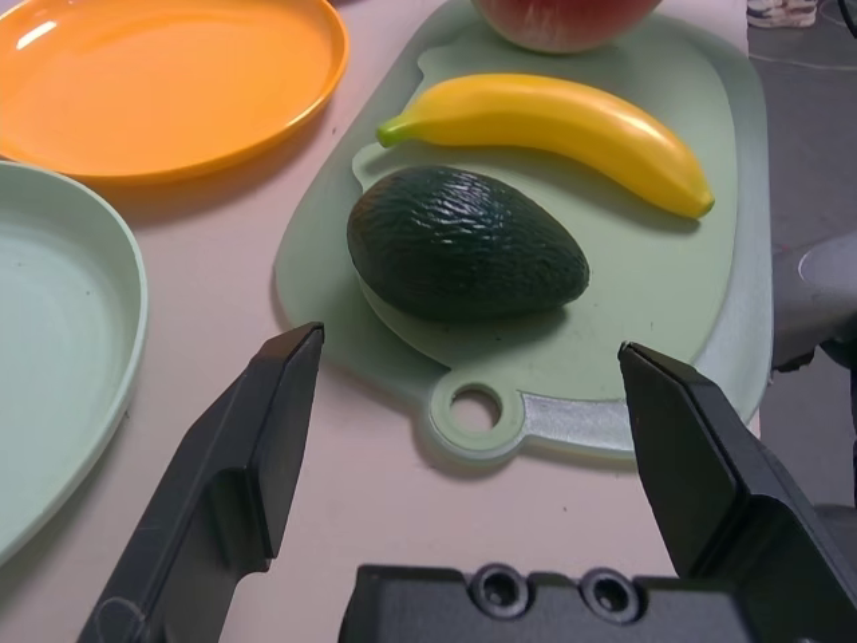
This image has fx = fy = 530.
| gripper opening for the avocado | 52 millimeters |
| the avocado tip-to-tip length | 85 millimeters |
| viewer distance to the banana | 253 millimeters |
